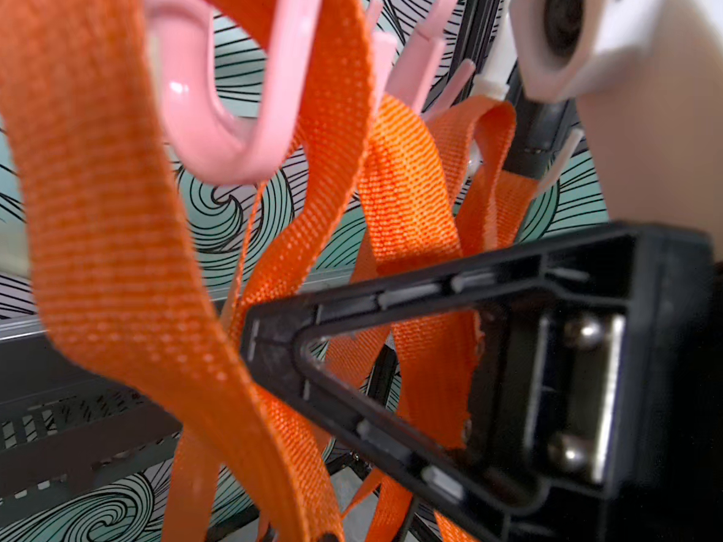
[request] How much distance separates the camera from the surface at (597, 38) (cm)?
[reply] 10.0 cm.
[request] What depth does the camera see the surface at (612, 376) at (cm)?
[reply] 7.6 cm.
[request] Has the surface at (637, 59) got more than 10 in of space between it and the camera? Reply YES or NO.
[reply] NO.
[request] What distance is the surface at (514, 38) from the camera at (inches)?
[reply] 4.8 in.
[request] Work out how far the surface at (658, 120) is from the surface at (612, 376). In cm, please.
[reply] 6.1 cm.
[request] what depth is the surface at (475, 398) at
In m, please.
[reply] 0.101 m.
